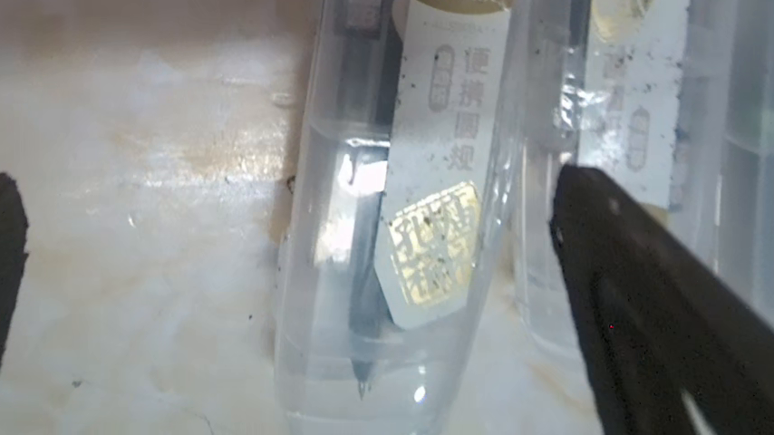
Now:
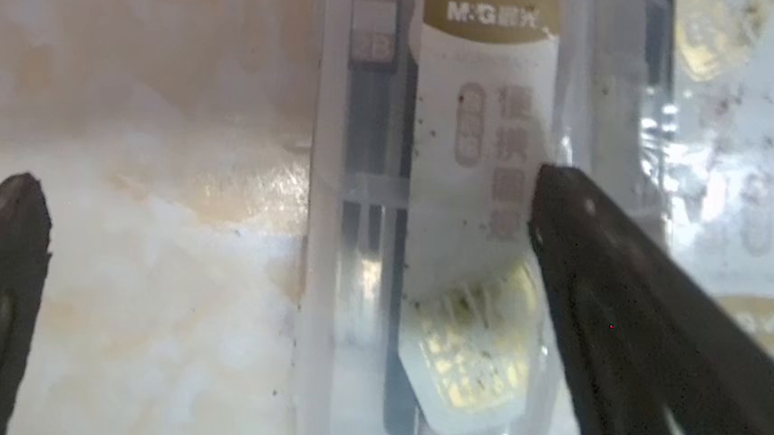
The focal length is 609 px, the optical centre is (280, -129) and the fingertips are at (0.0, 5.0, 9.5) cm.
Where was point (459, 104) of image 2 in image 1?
[434, 62]
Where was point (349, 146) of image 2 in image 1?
[337, 99]
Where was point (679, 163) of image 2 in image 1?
[588, 105]
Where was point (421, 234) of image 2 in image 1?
[398, 167]
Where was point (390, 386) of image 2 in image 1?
[358, 295]
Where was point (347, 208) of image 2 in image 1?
[335, 149]
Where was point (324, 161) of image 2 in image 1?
[314, 113]
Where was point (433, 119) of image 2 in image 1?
[414, 74]
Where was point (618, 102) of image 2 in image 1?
[547, 60]
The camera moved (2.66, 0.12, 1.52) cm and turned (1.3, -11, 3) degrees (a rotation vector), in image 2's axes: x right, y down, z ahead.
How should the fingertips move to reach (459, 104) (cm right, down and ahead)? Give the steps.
In image 1: (434, 62)
Lens distortion: small
Without the rotation = (434, 62) rotated by (-1.3, 11, -3) degrees = (580, 80)
Parallax in x = 580 - 459 = 121 px
Pixels from centre = 580 - 280 = 300 px
Depth = (focal length * move right - pixels from centre * move ahead) / parallax = (609 * 2.66 - 300 * 1.52) / 121 = (1619.94 - 456) / 121 = 1163.94 / 121 = 9.6 cm
Right of the camera: about 2.8 cm
Down from the camera: about 3.4 cm
Offset = (right, down, depth) - fingertips = (2.8, 3.4, 9.6) - (0.0, 5.0, 9.5) = (2.8, -1.6, 0.1) cm
Would the fingertips close on that exact spot? maybe
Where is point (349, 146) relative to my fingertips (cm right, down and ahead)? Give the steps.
In image 1: (337, 99)
Lens distortion: small
Without the rotation = (337, 99) rotated by (-1.3, 11, -3) degrees = (473, 118)
Parallax in x = 473 - 349 = 124 px
Pixels from centre = 473 - 280 = 193 px
Depth = (focal length * move right - pixels from centre * move ahead) / parallax = (609 * 2.66 - 193 * 1.52) / 124 = (1619.94 - 293.36) / 124 = 1326.58 / 124 = 10.7 cm
Right of the camera: about 1.2 cm
Down from the camera: about 4.5 cm
Offset = (right, down, depth) - fingertips = (1.2, 4.5, 10.7) - (0.0, 5.0, 9.5) = (1.2, -0.5, 1.2) cm
Would the fingertips close on that exact spot? maybe
